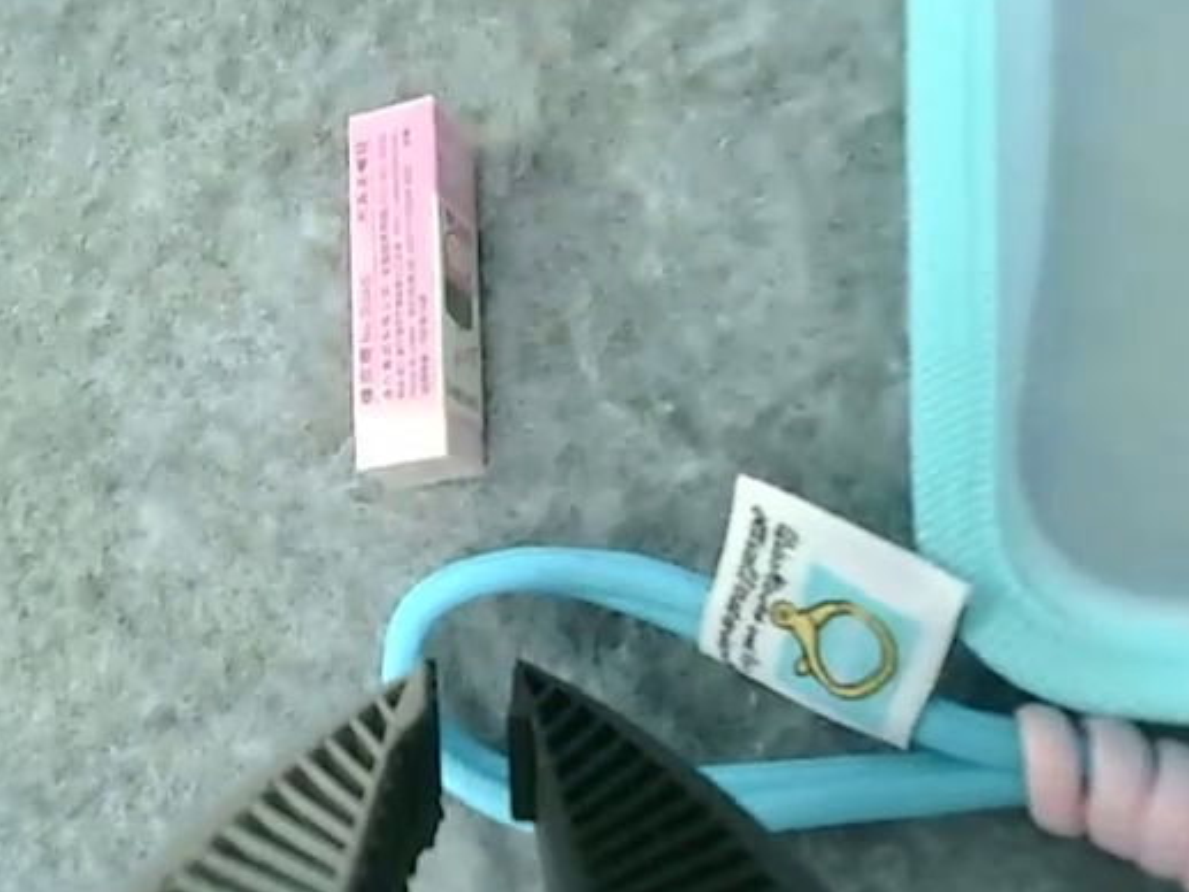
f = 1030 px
Question: Could you tell me how long the pink eraser at (412, 323) is in the real world? Reply in plain English.
Answer: It's 2.2 inches long.

Question: Tell me which of the pink coiled charm at (1155, 787) and the pink eraser at (412, 323) sits nearer to the lens. Reply in plain English.
Answer: Pretty sure it's the pink coiled charm.

Question: Looking at the pink eraser at (412, 323), how wide is it? Reply in plain English.
Answer: Probably around 0.8 inches.

